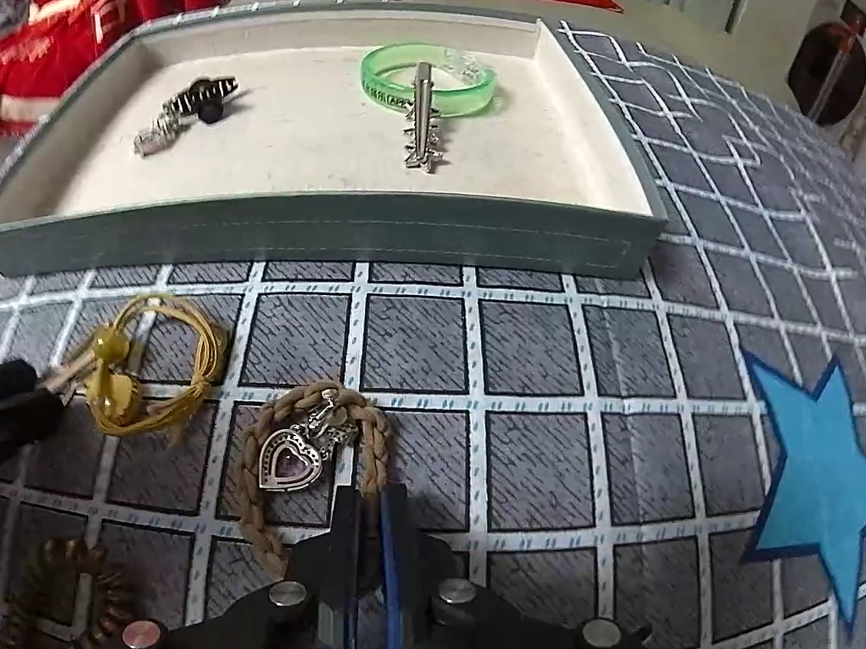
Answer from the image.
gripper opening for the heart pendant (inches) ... 0.7
